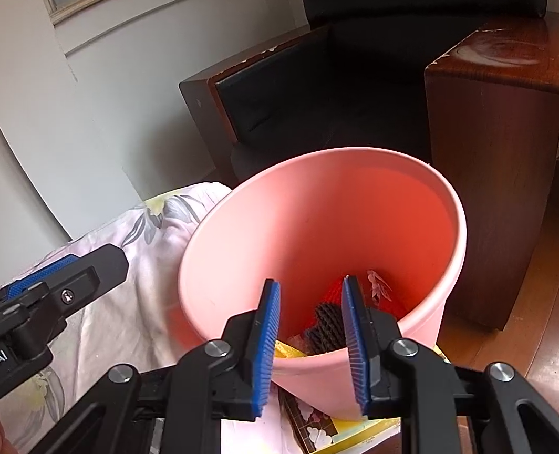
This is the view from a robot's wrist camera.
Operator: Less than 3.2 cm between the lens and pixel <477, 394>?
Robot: nope
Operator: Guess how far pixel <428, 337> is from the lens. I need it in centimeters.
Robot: ~21 cm
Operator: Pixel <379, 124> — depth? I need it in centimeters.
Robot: ~65 cm
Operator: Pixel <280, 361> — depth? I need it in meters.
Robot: ~0.16 m
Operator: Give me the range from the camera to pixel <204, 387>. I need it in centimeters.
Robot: ~7 cm
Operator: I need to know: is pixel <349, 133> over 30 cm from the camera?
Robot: yep
